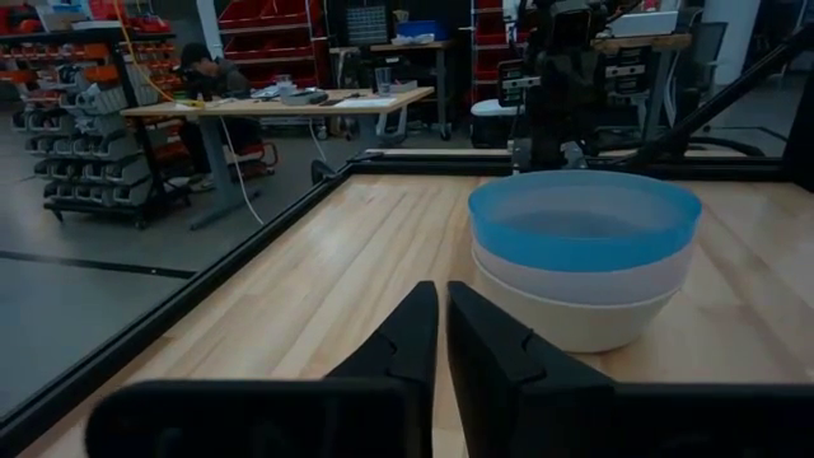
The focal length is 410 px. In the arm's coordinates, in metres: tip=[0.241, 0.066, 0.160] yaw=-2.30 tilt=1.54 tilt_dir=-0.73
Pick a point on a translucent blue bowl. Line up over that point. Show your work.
Translucent blue bowl: at (584, 219)
Going straight down, the gripper lands: below the picture
Gap right in the picture ≈ 0.150 m
Gap up in the picture ≈ 0.278 m
Picture right, in the arm's axes = (cos(yaw), sin(yaw)) = (cos(-2.30), sin(-2.30)) = (-0.666, -0.746)
Picture up, in the arm's axes = (-sin(yaw), cos(yaw)) = (0.746, -0.666)
Move = gap right · picture right + gap up · picture up = 0.150 · (-0.666, -0.746) + 0.278 · (0.746, -0.666) = (0.107, -0.297) m
Target = tip + move = (0.241, 0.066) + (0.107, -0.297) = (0.348, -0.231) m
Length of the move = √(0.107² + (-0.297)²) = 0.316 m
Lined up before the move (within 0.02 m)? 0.316 ≥ 0.02, so no
